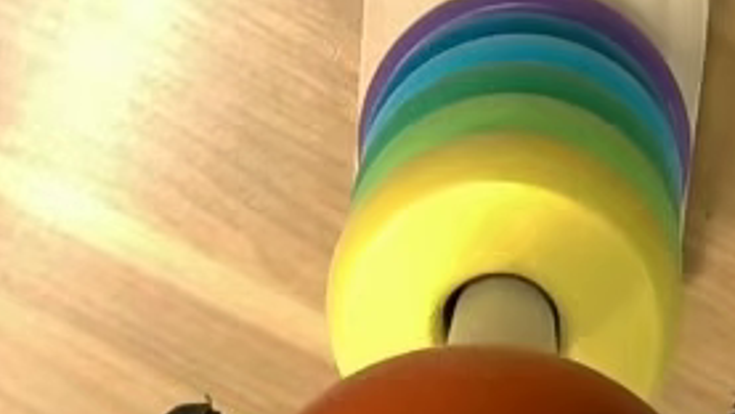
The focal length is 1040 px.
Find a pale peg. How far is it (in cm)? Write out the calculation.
Location: (505, 317)
Edges: (450, 307), (558, 318)
Span in pixels = sqrt((558 - 450)^2 + (318 - 307)^2) = 109 px
Actual span ≈ 1.5 cm
Depth = focal length * actual span / span in pixels = 1040 * 1.5 / 109 = 14.3 cm
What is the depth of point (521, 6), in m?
0.23
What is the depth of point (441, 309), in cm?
15.0
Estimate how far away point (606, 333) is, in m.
0.15
